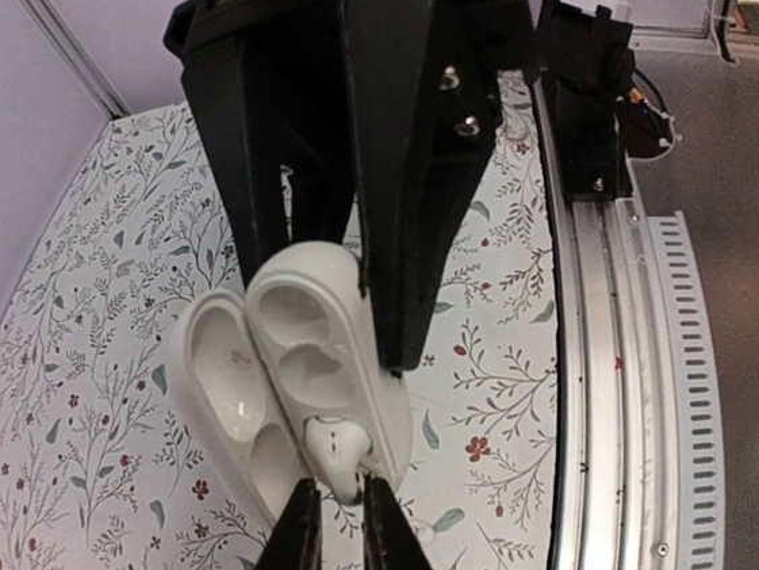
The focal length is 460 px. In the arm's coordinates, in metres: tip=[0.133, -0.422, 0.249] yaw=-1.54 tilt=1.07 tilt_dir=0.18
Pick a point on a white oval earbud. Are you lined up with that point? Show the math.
White oval earbud: pixel (337, 440)
Spot straight below the gripper: (342, 495)
Gap right in the picture ≈ 0.001 m
Gap up in the picture ≈ 0.011 m
Picture right, in the arm's axes = (cos(yaw), sin(yaw)) = (cos(-1.54), sin(-1.54)) = (0.031, -1.000)
Picture up, in the arm's axes = (-sin(yaw), cos(yaw)) = (1.000, 0.031)
Move = gap right * picture right + gap up * picture up = 0.001 * (0.031, -1.000) + 0.011 * (1.000, 0.031) = (0.011, -0.001) m
Target = tip + move = (0.133, -0.422) + (0.011, -0.001) = (0.144, -0.423) m
Length of the move = sqrt(0.011^2 + (-0.001)^2) = 0.011 m
Lined up (within 0.02 m)? 0.011 < 0.02, so yes
